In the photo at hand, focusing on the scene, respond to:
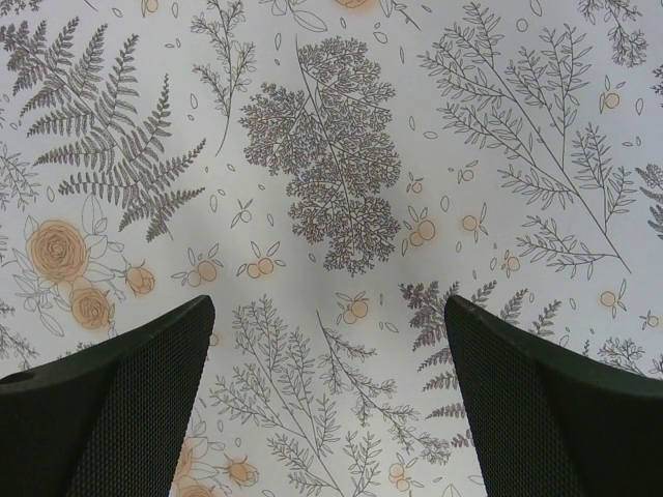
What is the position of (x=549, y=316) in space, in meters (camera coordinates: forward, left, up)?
(0.230, -0.124, -0.036)

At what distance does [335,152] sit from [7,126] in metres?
0.203

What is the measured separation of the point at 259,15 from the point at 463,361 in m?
0.210

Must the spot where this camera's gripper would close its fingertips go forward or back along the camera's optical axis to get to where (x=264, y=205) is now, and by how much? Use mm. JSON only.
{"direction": "forward", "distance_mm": 89}

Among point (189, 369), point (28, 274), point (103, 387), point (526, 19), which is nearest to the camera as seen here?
point (103, 387)

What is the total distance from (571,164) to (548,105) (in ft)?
0.112

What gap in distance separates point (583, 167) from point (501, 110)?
54 mm

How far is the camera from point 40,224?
9.99 inches

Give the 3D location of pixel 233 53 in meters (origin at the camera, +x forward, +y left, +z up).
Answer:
(0.229, 0.056, 0.113)

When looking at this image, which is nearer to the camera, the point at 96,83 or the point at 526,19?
the point at 526,19

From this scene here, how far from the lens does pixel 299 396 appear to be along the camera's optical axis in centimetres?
25.0

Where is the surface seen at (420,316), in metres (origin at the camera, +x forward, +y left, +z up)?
(0.237, -0.051, -0.037)

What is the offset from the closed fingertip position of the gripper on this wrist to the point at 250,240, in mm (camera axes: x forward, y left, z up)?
(92, 47, 26)

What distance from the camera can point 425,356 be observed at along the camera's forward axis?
24.0 cm

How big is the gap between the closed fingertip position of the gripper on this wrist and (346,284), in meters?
0.090

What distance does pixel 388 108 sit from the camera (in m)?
0.224

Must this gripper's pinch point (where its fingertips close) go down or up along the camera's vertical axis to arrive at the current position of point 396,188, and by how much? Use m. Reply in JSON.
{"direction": "up", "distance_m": 0.055}

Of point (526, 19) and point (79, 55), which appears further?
point (79, 55)

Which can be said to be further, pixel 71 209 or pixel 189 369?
pixel 71 209

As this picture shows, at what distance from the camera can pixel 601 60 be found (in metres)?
0.211

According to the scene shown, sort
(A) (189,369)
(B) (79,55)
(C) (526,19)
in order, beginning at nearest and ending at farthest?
(A) (189,369) → (C) (526,19) → (B) (79,55)

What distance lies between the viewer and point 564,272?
22.6 cm

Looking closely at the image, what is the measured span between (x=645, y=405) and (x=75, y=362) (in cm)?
10.2

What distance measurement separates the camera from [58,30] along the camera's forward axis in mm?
237

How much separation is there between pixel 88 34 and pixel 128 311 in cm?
16.7

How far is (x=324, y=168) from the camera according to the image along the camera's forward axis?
0.232 m

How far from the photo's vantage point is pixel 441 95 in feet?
0.725
